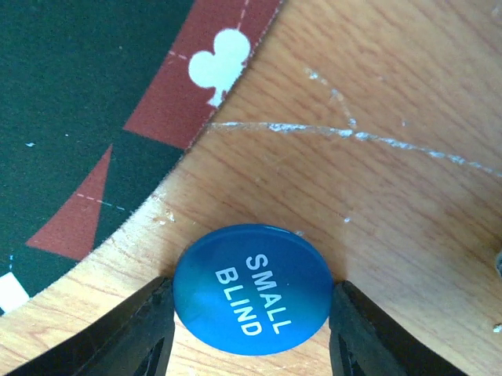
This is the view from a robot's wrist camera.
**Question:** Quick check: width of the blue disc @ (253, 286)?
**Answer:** Somewhere near 4.7 centimetres.

